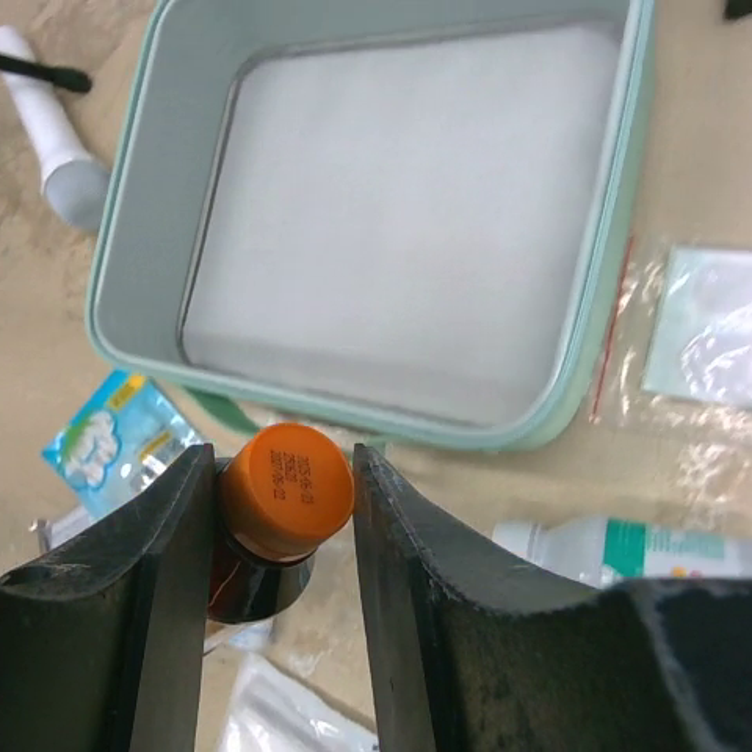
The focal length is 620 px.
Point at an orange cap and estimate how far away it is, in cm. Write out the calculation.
Location: (287, 484)
Endpoints: (238, 540), (334, 444)
Apparent size = √((334 - 238)² + (540 - 444)²) = 136 px
Physical size ≈ 3.0 cm
Depth = focal length × physical size / apparent size = 620 × 3.0 / 136 = 13.7 cm
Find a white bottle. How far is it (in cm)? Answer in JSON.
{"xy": [597, 552], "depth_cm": 23.9}
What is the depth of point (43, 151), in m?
0.446
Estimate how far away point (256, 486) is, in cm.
12.9
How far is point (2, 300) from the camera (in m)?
0.515
